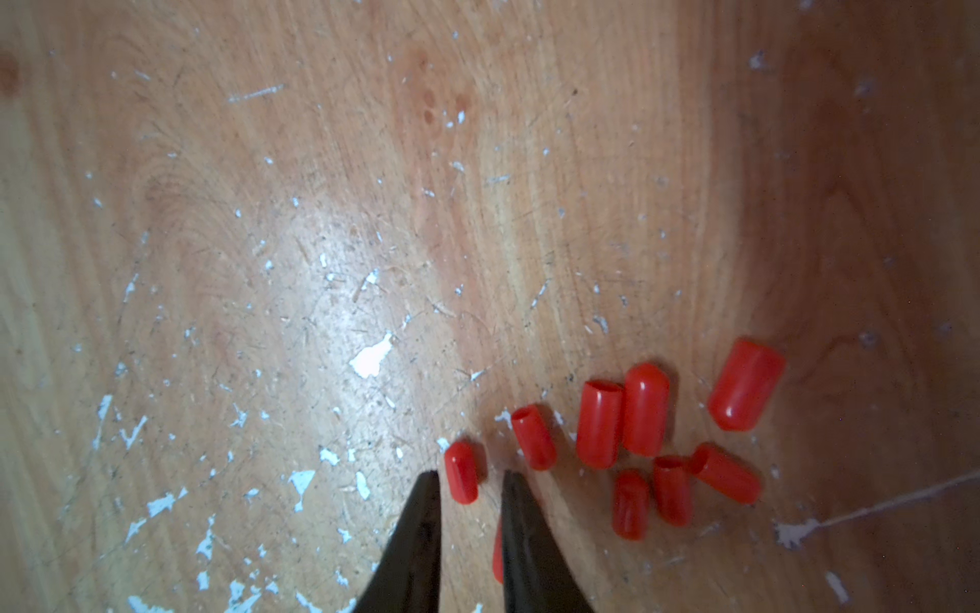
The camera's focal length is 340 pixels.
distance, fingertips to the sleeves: 2 cm
